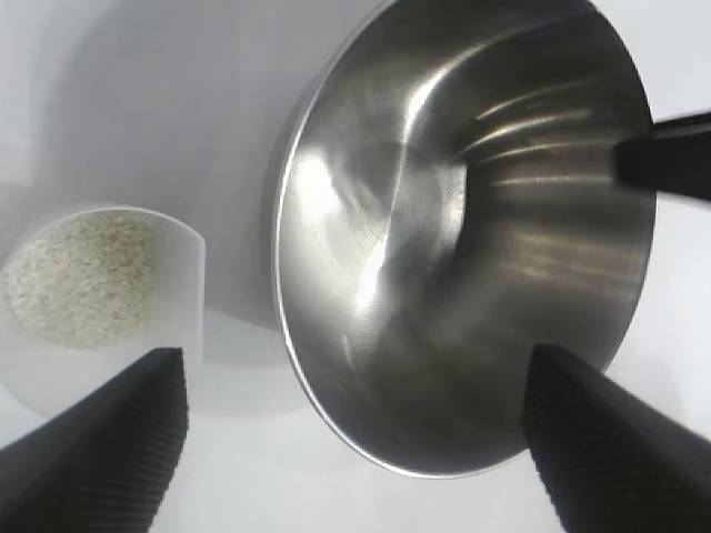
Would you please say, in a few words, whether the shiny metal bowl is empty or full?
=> It looks empty.
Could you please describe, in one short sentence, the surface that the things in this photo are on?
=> They are on a plain, white or pale grey surface.
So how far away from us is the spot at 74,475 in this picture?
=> About 78 mm.
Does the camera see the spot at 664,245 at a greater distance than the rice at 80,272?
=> Yes.
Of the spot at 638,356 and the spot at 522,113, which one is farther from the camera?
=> The spot at 638,356.
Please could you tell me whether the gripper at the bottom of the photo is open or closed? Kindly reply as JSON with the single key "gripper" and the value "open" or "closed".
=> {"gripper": "open"}
